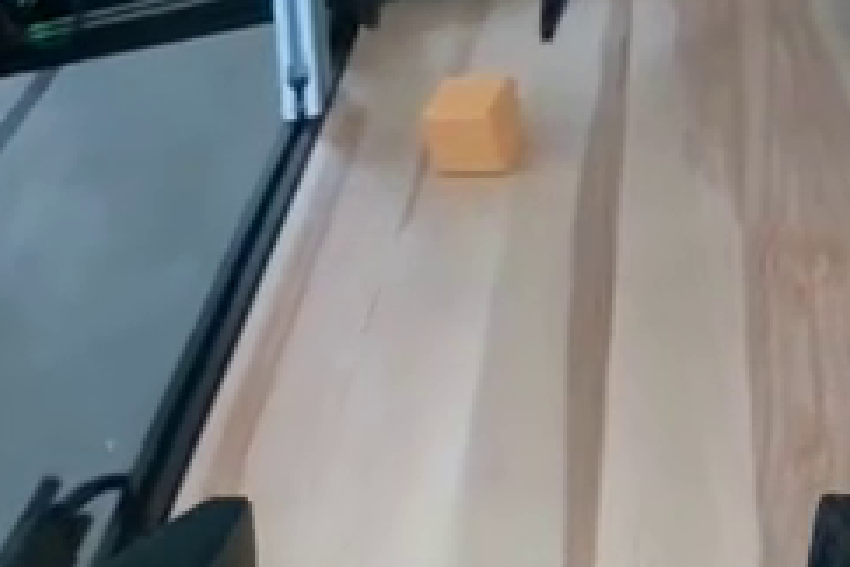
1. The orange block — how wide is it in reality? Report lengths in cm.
About 3.8 cm
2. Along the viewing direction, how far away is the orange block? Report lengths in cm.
About 44.3 cm
